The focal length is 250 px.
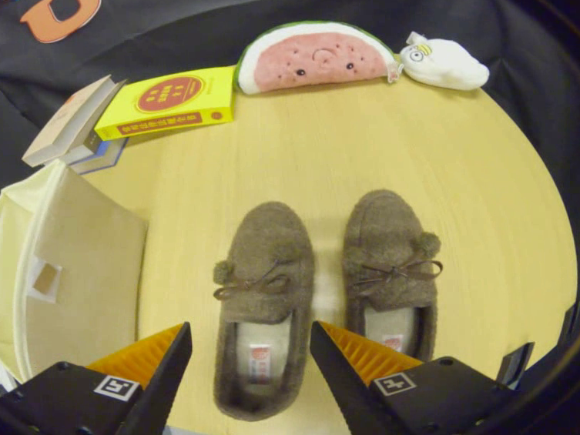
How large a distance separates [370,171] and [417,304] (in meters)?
0.209

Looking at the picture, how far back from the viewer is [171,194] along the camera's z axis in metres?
0.323

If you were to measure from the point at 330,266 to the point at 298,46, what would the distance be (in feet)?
1.281

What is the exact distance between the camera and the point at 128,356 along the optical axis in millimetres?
80

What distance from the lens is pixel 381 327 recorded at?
0.170 m

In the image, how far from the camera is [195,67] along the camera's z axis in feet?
1.879

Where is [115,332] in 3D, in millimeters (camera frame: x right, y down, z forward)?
(-185, 148, 193)

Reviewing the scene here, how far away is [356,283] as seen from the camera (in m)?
0.184

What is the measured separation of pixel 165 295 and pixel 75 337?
0.130 meters

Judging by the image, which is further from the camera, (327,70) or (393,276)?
(327,70)

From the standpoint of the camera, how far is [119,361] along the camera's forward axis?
0.073 metres

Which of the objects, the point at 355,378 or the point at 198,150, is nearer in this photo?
the point at 355,378

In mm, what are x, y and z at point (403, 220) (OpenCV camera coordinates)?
(99, 3, 201)

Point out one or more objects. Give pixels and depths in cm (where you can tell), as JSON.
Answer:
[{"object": "yellow book", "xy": [169, 100], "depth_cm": 36.7}, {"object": "watermelon-slice plush", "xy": [316, 58], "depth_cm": 33.5}, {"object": "small white plush", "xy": [444, 63]}, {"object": "cream fabric storage box", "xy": [65, 280], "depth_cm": 14.1}, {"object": "round wooden table", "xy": [450, 166], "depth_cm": 30.0}]

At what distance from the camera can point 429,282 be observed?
161 millimetres

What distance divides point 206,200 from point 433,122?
395 mm

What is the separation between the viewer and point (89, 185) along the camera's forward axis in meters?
0.191

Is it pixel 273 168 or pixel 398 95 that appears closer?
pixel 273 168
